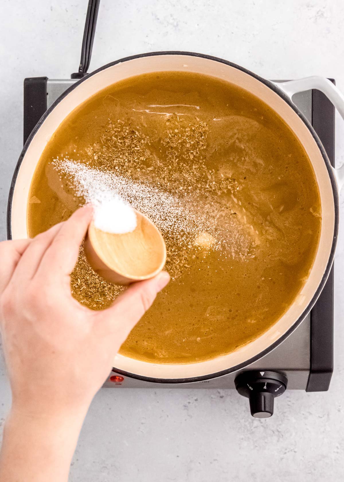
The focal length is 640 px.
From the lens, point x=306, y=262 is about 23.5 inches away.
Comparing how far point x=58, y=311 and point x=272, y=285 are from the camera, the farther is point x=272, y=285.
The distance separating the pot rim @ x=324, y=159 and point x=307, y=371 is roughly 7.6 inches.
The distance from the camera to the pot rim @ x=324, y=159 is 21.5 inches.
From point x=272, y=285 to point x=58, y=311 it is 9.3 inches.
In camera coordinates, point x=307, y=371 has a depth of 23.0 inches.
